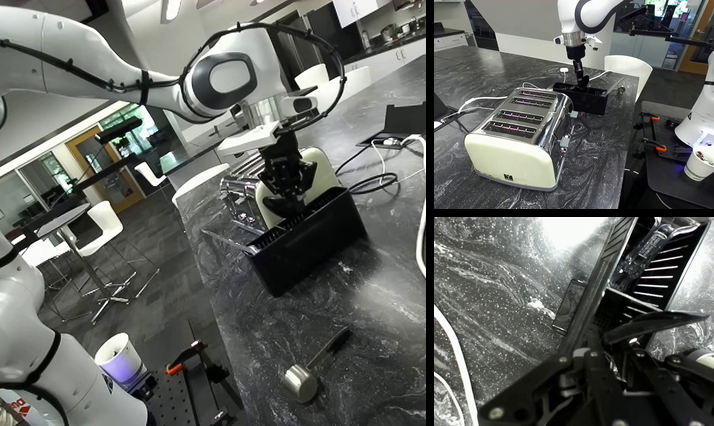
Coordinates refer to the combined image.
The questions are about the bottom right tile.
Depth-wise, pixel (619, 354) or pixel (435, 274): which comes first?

Pixel (619, 354).

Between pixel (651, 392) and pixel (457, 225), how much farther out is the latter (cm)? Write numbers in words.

Seventeen centimetres.

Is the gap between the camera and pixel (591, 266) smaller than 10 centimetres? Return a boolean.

False

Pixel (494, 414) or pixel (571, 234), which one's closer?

Pixel (494, 414).

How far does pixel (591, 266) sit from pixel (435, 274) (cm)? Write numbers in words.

Twenty-one centimetres.

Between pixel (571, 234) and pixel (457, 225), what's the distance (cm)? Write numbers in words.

Fifteen centimetres.

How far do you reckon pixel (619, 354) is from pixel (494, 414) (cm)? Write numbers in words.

Nine centimetres.

